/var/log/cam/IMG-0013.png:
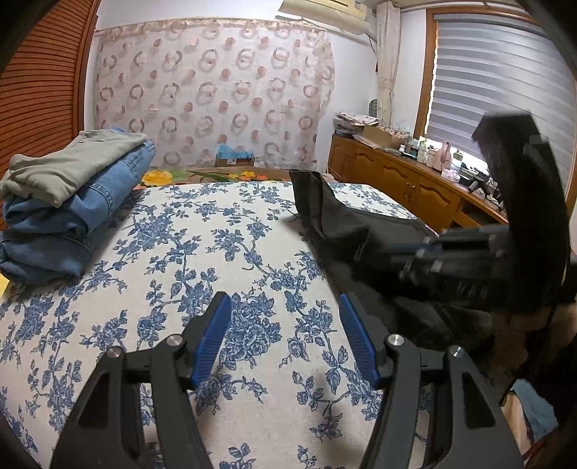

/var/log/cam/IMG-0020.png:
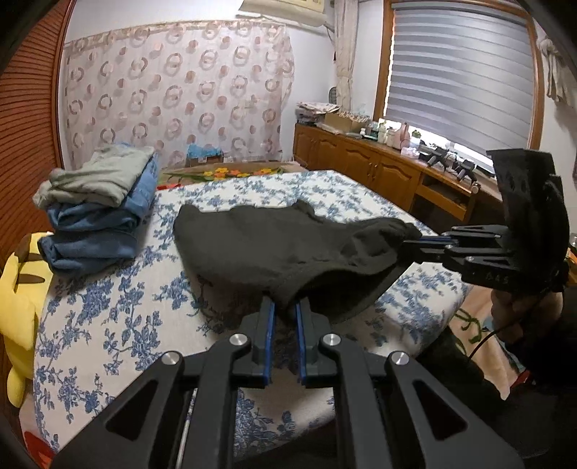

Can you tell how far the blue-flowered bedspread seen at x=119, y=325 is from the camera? 16.4 centimeters.
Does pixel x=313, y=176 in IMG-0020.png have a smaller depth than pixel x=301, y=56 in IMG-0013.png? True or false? True.
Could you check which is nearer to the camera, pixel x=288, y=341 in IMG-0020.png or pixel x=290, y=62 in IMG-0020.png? Pixel x=288, y=341 in IMG-0020.png.
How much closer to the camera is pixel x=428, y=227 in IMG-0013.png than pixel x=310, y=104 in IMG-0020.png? 161.2 centimeters.
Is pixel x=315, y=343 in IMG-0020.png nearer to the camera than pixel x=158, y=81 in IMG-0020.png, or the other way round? Pixel x=315, y=343 in IMG-0020.png.
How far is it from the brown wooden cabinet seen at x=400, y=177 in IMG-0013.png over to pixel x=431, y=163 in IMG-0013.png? 33.0 centimeters.
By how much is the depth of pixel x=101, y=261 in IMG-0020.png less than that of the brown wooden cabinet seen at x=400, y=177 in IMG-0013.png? 116.5 centimeters.
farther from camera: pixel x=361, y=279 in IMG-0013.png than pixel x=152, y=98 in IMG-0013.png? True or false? False.
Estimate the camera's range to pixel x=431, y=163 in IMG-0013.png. 135.2 centimeters.
